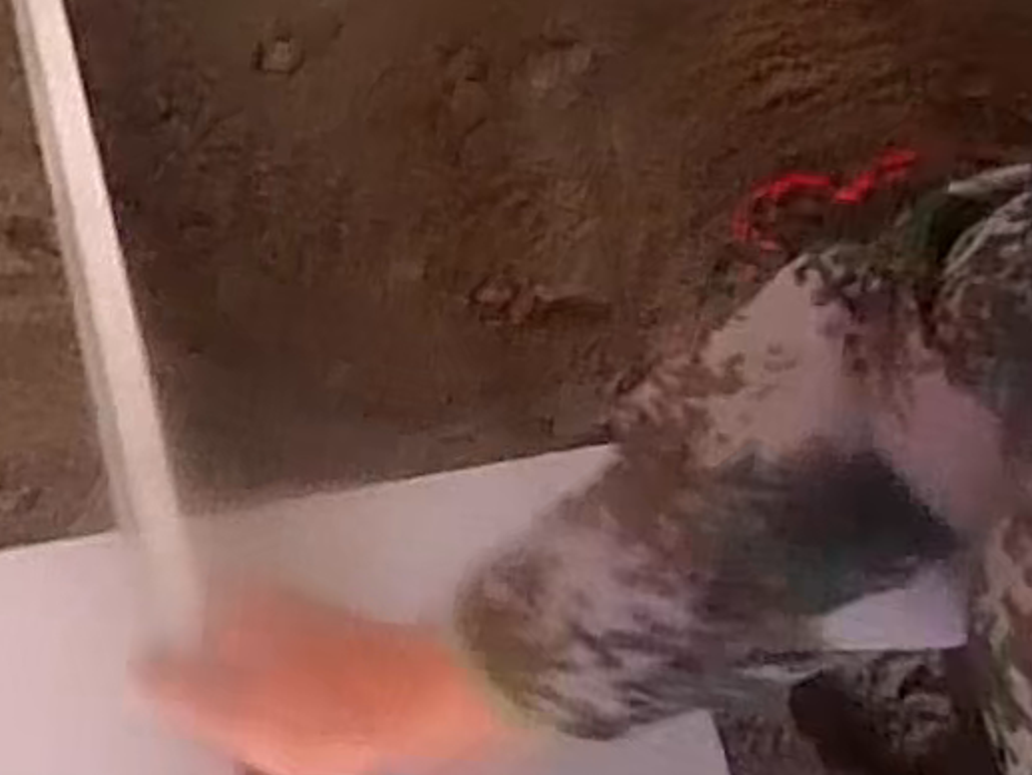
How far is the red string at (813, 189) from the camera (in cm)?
73.3
